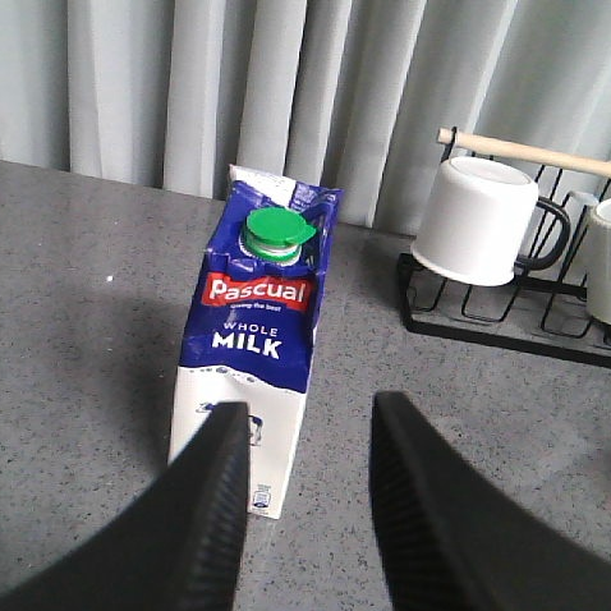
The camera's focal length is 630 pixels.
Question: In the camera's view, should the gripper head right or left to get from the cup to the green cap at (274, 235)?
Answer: Left.

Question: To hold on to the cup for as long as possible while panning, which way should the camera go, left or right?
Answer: Right.

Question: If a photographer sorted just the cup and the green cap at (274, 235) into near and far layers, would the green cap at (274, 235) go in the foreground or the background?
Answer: The foreground.

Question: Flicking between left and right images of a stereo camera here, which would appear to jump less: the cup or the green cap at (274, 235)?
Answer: The cup.

